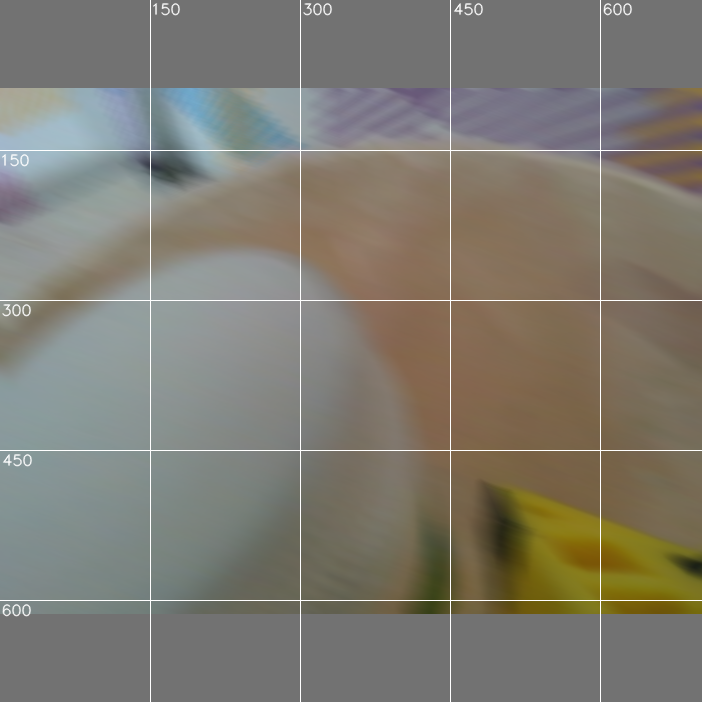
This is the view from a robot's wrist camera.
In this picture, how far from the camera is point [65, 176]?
~504 mm.
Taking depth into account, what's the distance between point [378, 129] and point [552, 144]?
~111 mm.
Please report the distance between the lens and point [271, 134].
~356 mm.
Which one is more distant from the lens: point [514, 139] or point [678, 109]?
Point [514, 139].
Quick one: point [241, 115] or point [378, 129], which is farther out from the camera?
Point [241, 115].
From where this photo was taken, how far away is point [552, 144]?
~175 mm.
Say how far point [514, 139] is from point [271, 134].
~234 mm.
